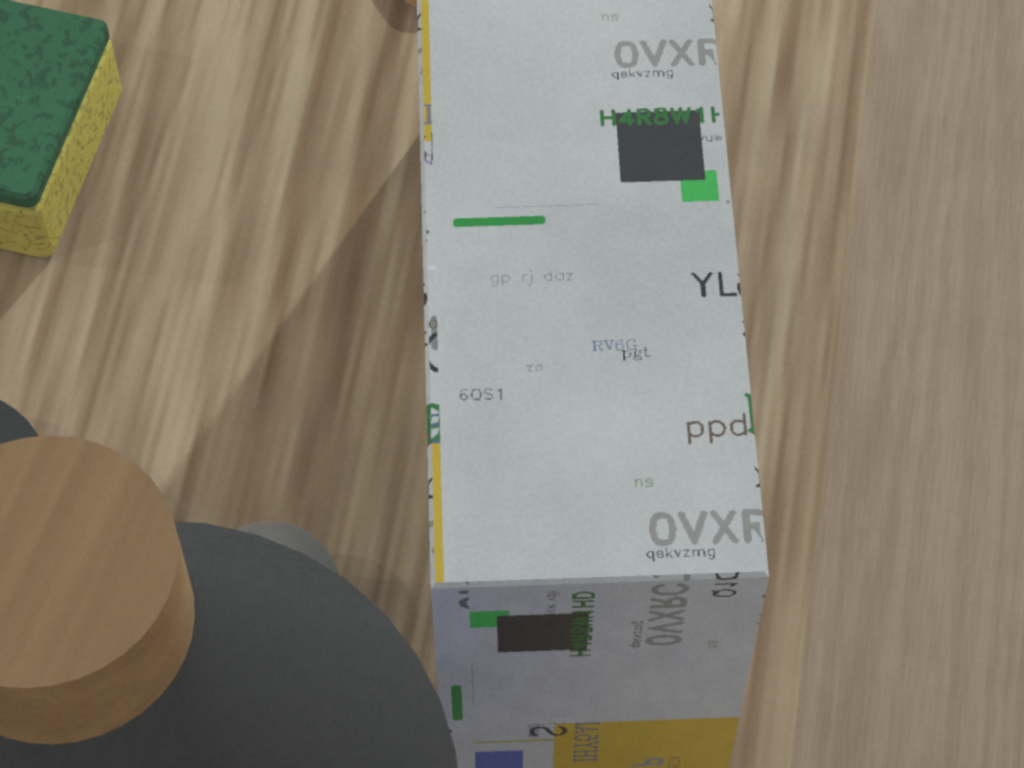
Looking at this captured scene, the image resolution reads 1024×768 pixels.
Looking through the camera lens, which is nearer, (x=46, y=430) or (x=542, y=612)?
(x=542, y=612)

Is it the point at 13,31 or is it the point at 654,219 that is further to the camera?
the point at 13,31

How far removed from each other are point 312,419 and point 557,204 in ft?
0.533

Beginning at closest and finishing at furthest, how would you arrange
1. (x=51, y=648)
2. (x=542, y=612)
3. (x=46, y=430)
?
1. (x=51, y=648)
2. (x=542, y=612)
3. (x=46, y=430)

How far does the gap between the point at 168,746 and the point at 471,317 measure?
20.0cm

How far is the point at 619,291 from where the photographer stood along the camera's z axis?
0.473m

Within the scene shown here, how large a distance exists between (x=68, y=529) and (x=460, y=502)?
189mm

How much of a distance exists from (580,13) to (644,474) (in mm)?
108

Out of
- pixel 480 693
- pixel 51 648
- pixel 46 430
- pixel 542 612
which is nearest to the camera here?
pixel 51 648

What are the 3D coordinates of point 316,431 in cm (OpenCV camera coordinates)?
(-5.0, 1.2, 62.6)

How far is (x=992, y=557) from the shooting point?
1459 millimetres

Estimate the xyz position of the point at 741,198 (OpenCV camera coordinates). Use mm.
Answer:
(62, -50, 662)

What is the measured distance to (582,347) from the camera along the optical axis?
467 millimetres

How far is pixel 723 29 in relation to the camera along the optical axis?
69.0 cm

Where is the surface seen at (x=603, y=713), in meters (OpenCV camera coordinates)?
(0.019, 0.067, 0.498)

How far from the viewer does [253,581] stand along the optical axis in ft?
1.020

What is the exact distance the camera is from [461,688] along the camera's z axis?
484 mm

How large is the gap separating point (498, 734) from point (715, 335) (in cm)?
9.8

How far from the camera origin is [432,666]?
1.949 ft

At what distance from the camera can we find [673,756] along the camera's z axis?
52.0 cm

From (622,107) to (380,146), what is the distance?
7.27 inches

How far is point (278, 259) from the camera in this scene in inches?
25.67

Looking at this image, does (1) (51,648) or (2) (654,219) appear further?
(2) (654,219)
